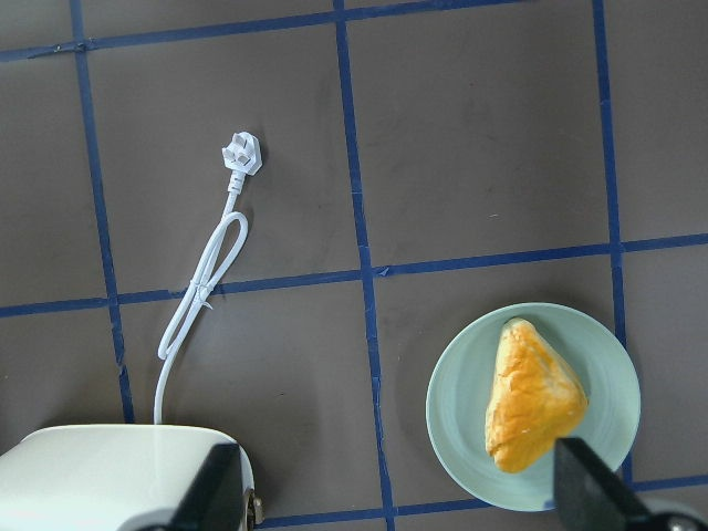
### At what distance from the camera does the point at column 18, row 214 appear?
About 19.3 in.

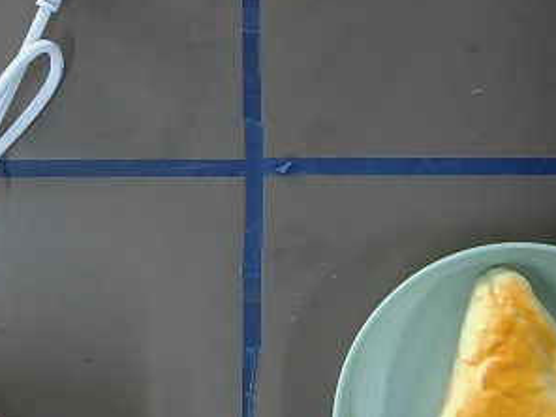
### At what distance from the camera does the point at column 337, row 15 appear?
About 19.1 in.

